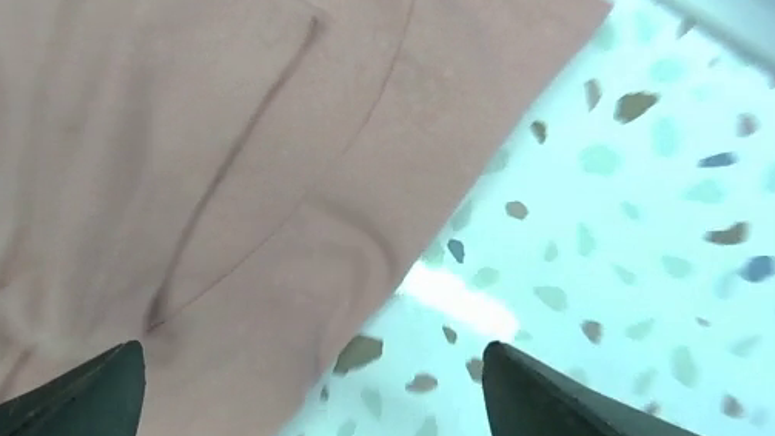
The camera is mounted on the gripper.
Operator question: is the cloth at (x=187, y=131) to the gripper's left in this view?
yes
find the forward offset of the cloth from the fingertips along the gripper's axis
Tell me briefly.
Something like 131 mm.
